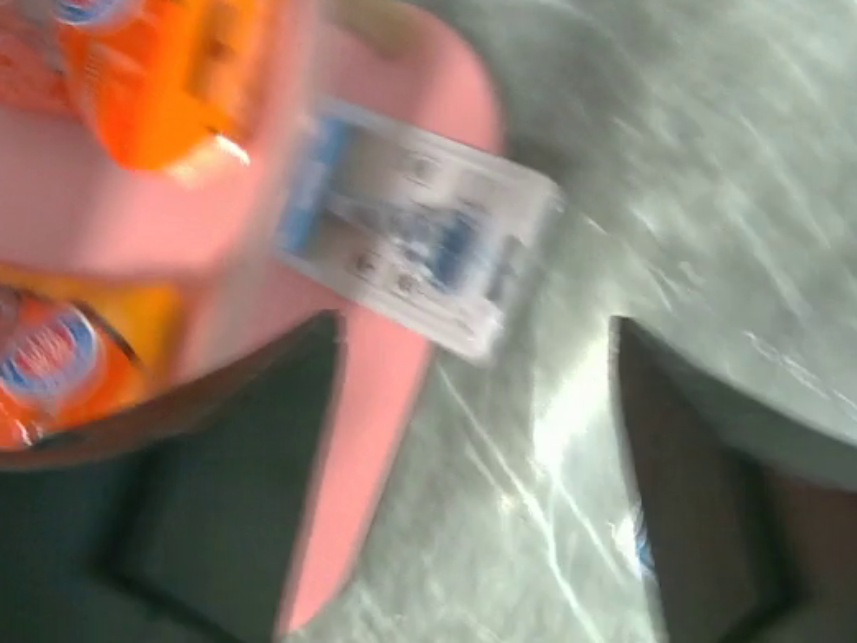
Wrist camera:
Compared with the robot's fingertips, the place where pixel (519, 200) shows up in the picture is higher.
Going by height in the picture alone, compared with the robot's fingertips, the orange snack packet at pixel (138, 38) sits higher.
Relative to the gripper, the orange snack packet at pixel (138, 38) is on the left.
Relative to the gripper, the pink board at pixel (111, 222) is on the left.
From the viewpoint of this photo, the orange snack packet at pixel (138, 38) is 0.17 m away.
